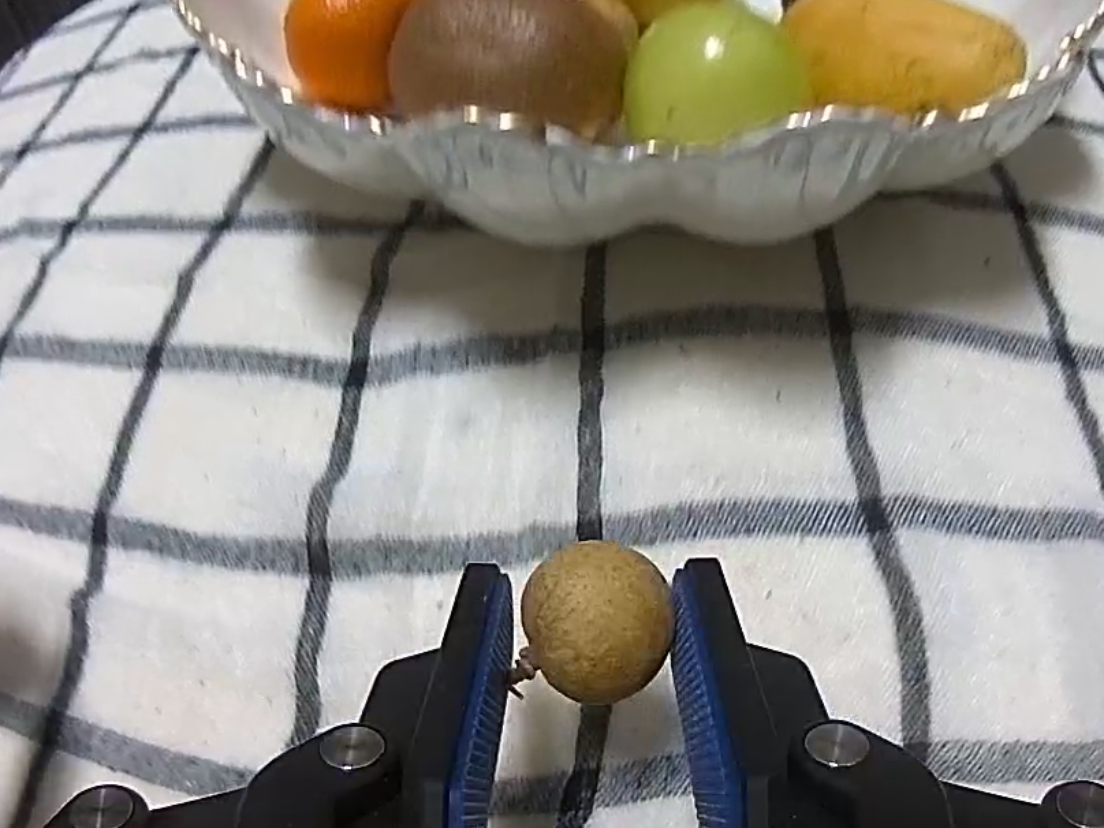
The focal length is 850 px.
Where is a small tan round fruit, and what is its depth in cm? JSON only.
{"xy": [593, 605], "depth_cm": 10.9}
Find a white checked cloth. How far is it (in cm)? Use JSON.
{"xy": [1041, 446], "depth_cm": 17.7}
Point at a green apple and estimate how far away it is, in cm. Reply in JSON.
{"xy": [715, 69], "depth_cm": 19.1}
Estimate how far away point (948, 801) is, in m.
0.064
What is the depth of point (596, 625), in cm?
10.8
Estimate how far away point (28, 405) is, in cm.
20.3
